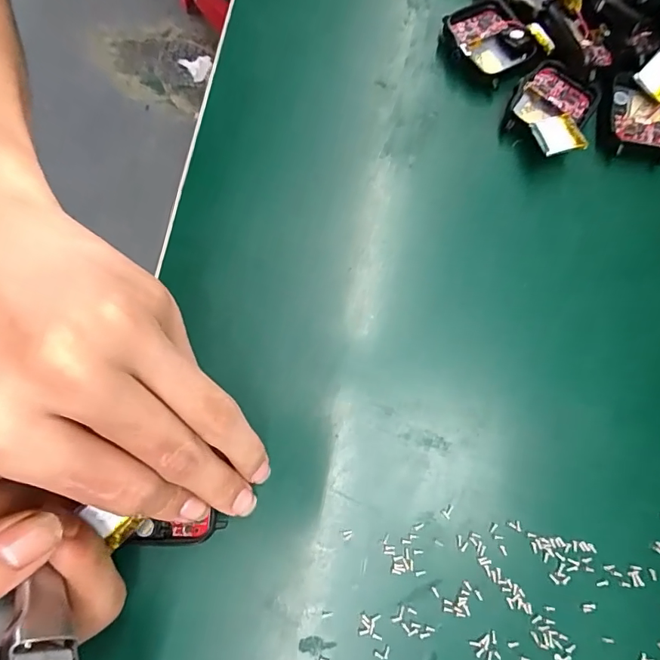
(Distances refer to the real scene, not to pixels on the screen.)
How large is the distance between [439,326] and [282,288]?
0.247ft

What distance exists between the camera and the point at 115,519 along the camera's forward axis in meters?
0.158

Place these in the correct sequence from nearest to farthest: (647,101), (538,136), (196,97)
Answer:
(538,136), (647,101), (196,97)

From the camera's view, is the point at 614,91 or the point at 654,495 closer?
the point at 654,495

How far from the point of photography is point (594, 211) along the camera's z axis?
0.227 meters

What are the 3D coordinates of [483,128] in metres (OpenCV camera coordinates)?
(0.079, -0.104, 0.236)

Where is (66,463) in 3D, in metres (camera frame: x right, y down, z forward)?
(-0.071, 0.036, 0.118)

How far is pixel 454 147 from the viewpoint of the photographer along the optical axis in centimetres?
23.2

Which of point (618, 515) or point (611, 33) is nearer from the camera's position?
point (618, 515)

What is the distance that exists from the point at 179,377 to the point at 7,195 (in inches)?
3.29

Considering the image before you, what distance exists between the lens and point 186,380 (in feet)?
0.457

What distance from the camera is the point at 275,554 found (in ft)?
0.593

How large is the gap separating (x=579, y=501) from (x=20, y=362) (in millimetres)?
214

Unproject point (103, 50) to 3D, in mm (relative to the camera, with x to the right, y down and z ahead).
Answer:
(-520, -637, 1043)

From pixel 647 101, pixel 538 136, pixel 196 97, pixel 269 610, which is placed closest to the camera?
pixel 269 610

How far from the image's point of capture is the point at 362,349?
7.96 inches

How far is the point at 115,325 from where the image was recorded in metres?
0.123

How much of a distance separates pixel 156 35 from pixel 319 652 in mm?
1280

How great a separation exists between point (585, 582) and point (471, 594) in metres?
0.049

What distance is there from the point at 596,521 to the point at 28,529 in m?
0.215

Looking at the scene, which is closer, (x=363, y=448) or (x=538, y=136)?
(x=363, y=448)

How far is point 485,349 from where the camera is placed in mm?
205

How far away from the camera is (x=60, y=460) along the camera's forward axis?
0.117 m
